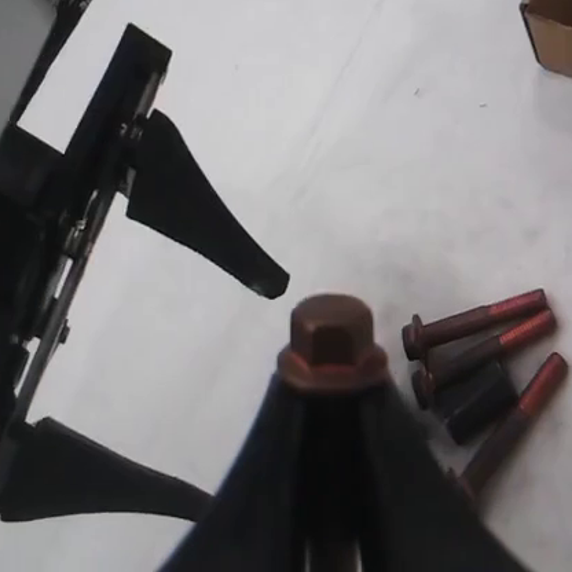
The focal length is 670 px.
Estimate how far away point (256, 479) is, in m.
0.09
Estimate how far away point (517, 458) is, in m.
0.28
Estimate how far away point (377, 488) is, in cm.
8.9
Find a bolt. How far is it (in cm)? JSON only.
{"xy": [421, 337], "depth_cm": 31.5}
